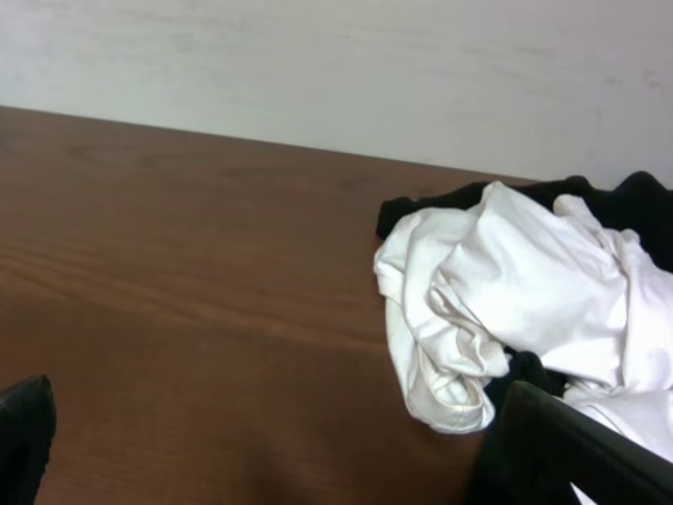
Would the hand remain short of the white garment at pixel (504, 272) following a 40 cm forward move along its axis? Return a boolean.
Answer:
False
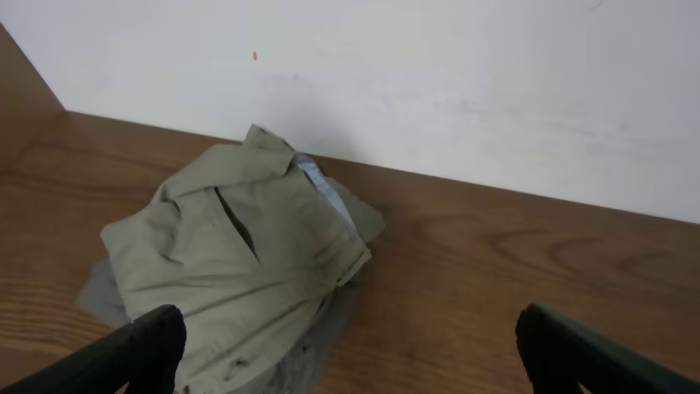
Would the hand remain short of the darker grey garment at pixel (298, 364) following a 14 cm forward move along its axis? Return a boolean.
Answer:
True
